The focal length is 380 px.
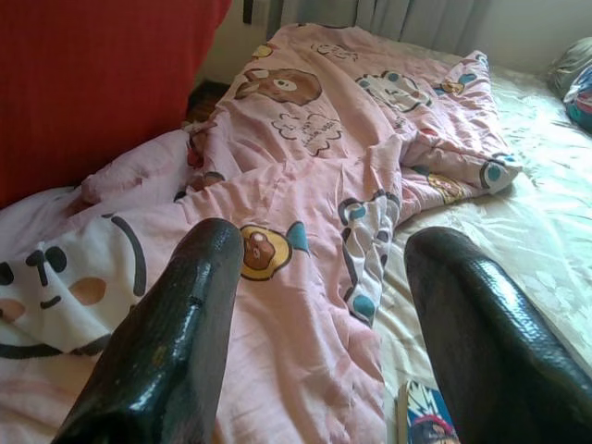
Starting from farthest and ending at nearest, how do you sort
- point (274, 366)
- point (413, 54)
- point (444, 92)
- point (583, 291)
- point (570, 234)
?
1. point (413, 54)
2. point (444, 92)
3. point (570, 234)
4. point (583, 291)
5. point (274, 366)

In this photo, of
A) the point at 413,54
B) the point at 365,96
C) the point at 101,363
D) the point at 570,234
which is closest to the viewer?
the point at 101,363

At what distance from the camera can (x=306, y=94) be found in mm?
828

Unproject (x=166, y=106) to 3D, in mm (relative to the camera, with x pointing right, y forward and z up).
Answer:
(-199, 575, 177)

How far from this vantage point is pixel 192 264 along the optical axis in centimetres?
7.6

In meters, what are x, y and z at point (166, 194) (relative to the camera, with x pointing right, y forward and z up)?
(-0.158, 0.458, 0.033)

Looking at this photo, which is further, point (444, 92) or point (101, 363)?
point (444, 92)

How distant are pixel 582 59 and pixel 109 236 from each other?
1370 millimetres

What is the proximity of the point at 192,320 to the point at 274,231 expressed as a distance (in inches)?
14.32

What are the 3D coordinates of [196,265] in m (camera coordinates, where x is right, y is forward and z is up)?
(-0.020, 0.076, -0.009)

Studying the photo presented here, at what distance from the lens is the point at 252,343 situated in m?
0.34

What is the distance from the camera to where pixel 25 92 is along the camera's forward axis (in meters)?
0.33

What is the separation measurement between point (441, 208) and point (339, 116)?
0.29m

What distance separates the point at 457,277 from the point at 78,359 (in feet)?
1.05

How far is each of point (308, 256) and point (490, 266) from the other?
341mm

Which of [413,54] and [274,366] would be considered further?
[413,54]

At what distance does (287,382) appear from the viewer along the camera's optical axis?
330mm

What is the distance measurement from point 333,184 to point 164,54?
0.28 m

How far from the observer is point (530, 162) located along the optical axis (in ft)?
2.76

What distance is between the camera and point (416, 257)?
0.10m

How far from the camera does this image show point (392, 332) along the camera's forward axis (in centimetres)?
44.0

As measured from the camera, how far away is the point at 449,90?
39.61 inches

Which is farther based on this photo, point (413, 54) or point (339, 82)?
point (413, 54)
